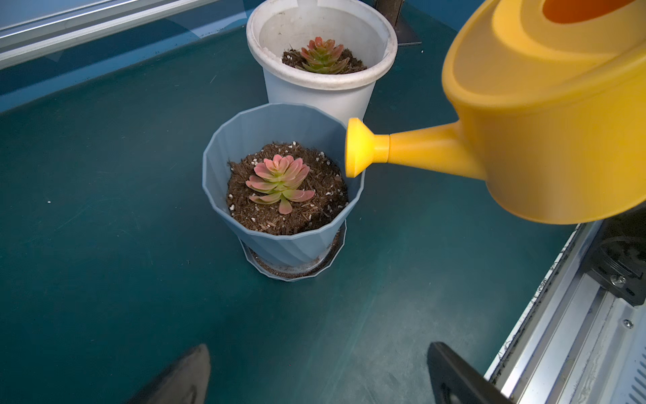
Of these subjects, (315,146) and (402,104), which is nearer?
(315,146)

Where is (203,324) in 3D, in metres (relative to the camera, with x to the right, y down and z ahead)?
(-0.127, 0.110, 0.248)

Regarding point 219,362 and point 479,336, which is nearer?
point 219,362

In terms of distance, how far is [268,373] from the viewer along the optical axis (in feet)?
0.769

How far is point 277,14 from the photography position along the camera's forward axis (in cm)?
27.0

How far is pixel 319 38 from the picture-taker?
0.878ft

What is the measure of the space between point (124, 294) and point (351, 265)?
0.862 feet

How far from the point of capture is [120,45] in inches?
15.37

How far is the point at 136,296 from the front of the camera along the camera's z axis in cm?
25.5

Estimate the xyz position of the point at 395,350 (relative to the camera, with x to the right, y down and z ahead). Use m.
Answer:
(0.085, 0.139, 0.252)

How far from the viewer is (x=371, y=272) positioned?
11.27 inches

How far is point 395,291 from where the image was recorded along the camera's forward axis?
0.279 m

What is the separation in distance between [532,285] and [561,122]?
0.297 meters

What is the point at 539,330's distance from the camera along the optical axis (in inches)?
10.75

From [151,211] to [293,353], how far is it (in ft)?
0.808

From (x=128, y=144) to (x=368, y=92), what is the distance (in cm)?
35.3

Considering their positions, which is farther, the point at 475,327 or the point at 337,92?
the point at 475,327
